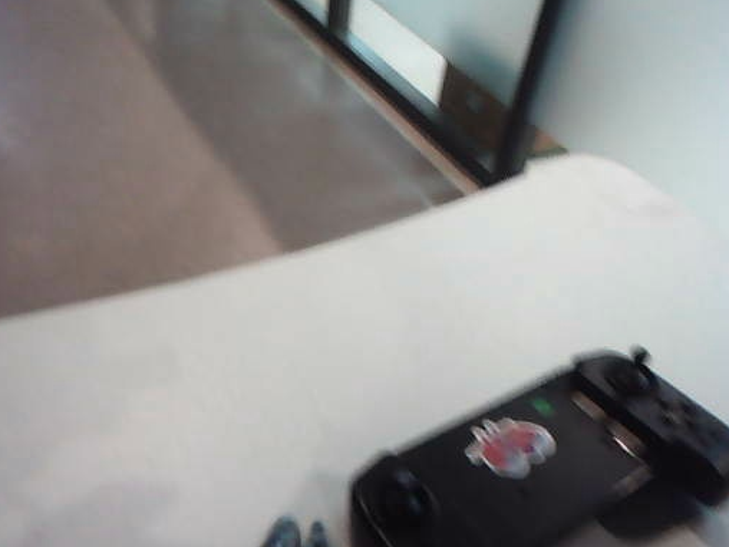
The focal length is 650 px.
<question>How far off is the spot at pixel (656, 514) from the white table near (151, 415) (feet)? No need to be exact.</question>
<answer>Looks like 1ft.</answer>
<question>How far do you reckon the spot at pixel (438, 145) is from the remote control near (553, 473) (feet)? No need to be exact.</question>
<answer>Somewhere around 6ft.</answer>
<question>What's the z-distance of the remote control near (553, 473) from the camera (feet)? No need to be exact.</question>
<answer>Close to 1ft.</answer>
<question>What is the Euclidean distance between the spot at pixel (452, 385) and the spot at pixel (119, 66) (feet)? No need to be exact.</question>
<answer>Roughly 7ft.</answer>
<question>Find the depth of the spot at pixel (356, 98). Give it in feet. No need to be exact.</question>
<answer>It's roughly 8ft from the lens.</answer>
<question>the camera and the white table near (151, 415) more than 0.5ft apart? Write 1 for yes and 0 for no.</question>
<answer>1</answer>
